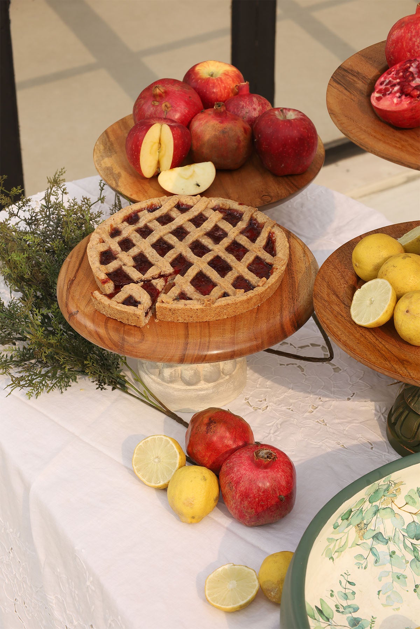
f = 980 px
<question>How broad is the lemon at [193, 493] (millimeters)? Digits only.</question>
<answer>54</answer>
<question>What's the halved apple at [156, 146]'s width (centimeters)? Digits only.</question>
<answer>8.7</answer>
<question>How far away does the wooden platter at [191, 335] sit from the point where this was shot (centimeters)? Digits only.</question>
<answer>107.9</answer>
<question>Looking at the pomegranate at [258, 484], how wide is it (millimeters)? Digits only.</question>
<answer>84</answer>
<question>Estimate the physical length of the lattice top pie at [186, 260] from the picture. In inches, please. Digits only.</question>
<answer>9.2</answer>
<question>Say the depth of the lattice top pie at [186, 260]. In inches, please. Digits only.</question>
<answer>46.4</answer>
